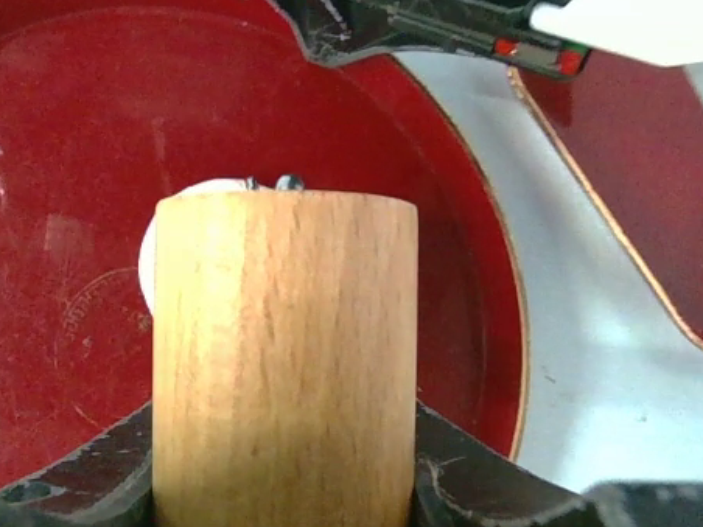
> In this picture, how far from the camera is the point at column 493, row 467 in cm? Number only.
8.7
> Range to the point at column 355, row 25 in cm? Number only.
22.9
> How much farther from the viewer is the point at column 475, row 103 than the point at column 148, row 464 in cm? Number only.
19.8
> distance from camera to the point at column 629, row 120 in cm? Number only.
28.3
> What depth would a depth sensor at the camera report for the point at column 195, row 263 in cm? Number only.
7.6
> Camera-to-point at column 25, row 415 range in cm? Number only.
26.0
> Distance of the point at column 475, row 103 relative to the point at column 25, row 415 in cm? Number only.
22.4
